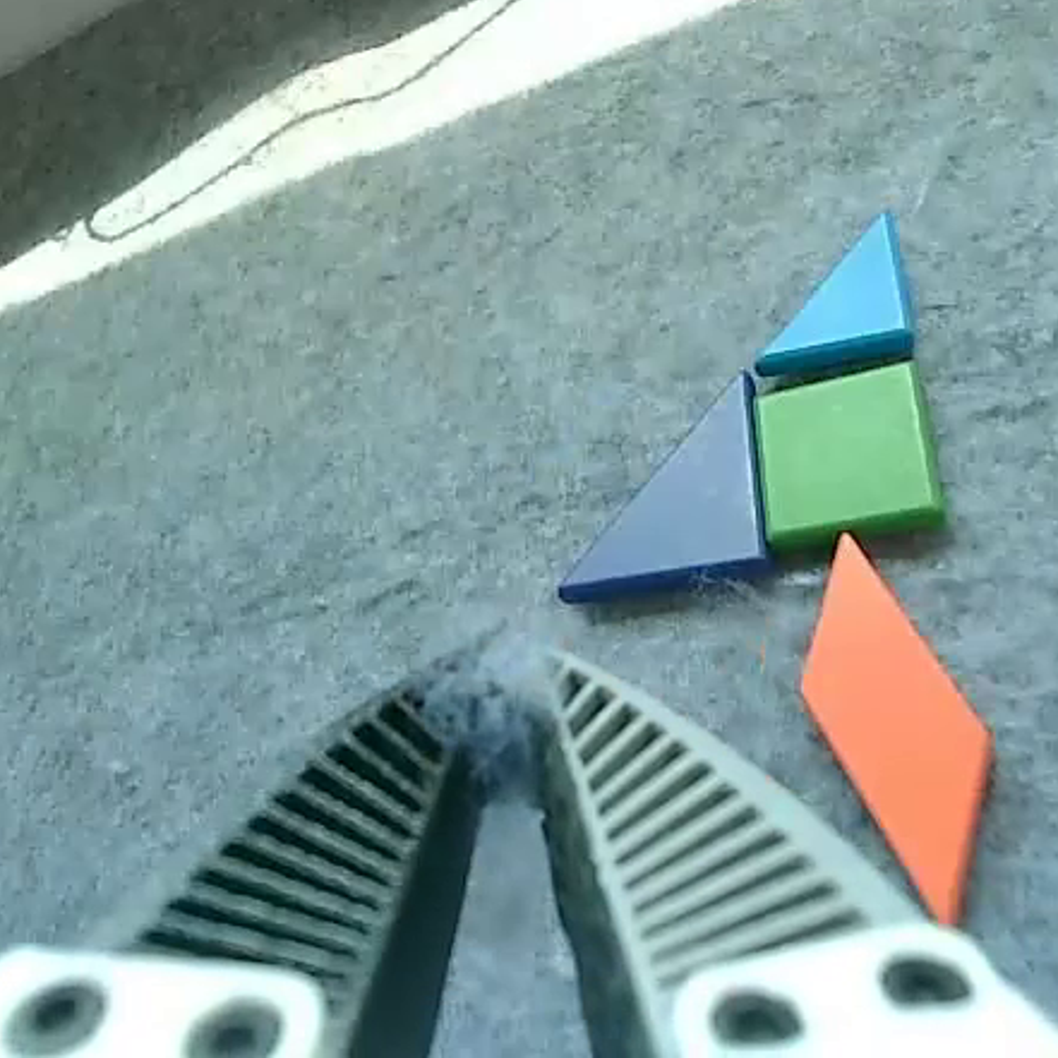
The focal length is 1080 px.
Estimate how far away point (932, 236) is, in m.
0.243
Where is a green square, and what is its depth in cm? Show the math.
Position in the image: (848, 452)
Edge pixels: (760, 473), (933, 441)
Apparent size = sqrt((933 - 760)^2 + (473 - 441)^2) = 176 px
True size ≈ 3.4 cm
Depth = focal length * true size / apparent size = 1080 * 3.4 / 176 = 20.9 cm
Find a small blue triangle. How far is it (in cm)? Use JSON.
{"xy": [694, 524], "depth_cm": 22.8}
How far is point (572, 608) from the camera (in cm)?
24.1
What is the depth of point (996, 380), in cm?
22.4
